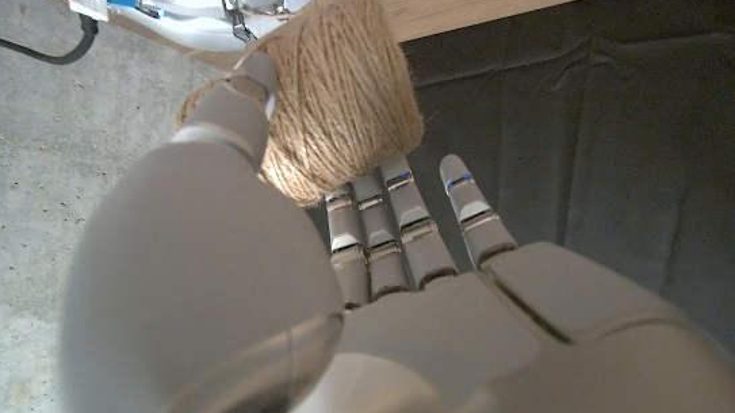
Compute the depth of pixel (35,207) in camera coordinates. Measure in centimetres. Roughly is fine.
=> About 57 centimetres
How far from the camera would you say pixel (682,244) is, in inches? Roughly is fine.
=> About 15 inches
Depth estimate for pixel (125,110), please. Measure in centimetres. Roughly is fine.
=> About 70 centimetres
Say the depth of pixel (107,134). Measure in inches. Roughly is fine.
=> About 26 inches
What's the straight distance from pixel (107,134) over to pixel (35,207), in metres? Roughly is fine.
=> About 0.20 metres
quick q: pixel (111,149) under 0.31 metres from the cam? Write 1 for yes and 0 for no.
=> 0
